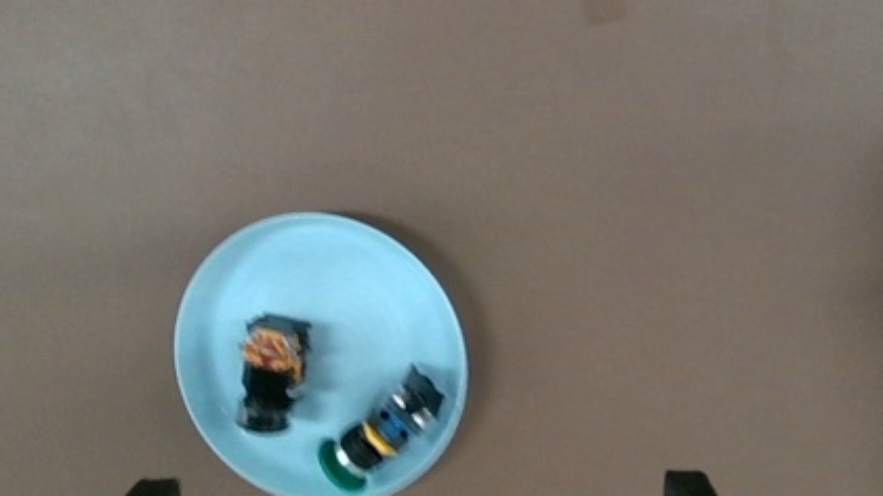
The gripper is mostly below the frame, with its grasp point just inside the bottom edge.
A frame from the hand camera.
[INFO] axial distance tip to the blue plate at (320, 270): 34 centimetres
